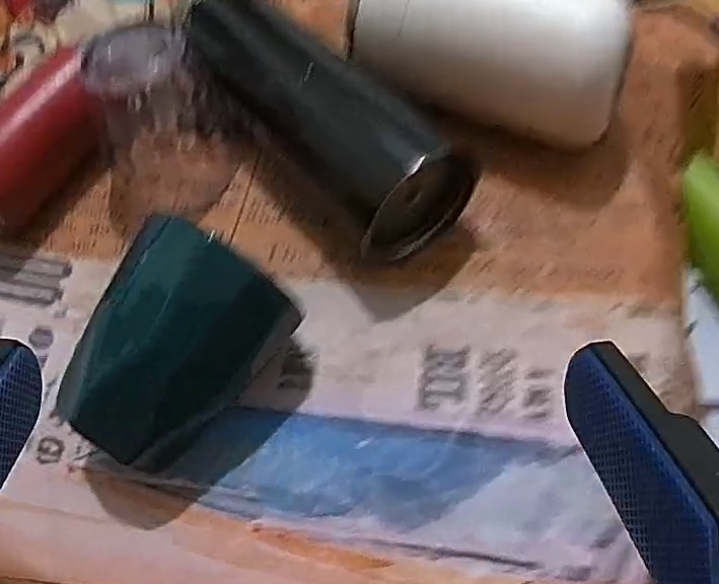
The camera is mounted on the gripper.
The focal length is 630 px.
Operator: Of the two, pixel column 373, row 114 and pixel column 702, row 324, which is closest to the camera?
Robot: Pixel column 373, row 114
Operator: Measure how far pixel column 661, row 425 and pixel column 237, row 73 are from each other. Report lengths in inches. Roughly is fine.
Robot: 10 inches
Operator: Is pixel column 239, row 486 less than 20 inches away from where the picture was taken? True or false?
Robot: True
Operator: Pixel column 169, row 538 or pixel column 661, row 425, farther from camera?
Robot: Pixel column 169, row 538
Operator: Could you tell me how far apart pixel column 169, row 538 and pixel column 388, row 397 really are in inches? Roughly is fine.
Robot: 4 inches
